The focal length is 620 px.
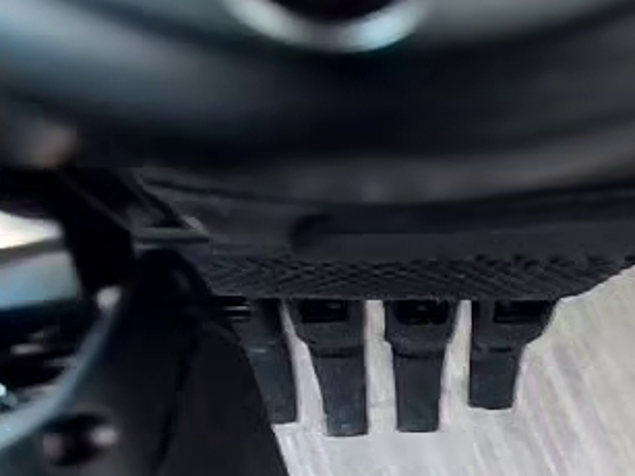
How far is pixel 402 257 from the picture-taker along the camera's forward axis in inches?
3.07

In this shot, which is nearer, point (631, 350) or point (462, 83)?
point (462, 83)

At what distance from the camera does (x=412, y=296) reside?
9.8cm

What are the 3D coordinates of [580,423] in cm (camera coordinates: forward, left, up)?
(58.7, -26.7, -18.6)

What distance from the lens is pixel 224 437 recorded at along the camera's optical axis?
0.207 feet

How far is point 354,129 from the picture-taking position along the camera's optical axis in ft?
0.169

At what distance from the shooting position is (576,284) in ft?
0.327

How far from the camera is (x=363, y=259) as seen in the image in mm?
79

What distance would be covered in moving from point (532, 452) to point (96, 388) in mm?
610

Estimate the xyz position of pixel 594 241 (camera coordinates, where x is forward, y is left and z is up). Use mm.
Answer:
(70, -32, 0)

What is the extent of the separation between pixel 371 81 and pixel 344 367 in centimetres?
13.0

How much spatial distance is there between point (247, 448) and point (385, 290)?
1.49 inches

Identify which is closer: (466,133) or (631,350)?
(466,133)

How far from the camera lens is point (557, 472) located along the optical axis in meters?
0.566

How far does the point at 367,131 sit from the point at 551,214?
0.023m

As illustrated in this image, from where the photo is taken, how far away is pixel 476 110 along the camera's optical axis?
0.051m

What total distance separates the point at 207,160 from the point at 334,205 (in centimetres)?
1.2

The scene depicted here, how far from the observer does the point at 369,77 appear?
5.0 cm

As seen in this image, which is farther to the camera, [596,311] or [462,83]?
[596,311]

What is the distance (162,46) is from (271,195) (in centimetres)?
1.5

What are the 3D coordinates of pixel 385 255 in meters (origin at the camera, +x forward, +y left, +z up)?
(0.076, -0.008, -0.002)
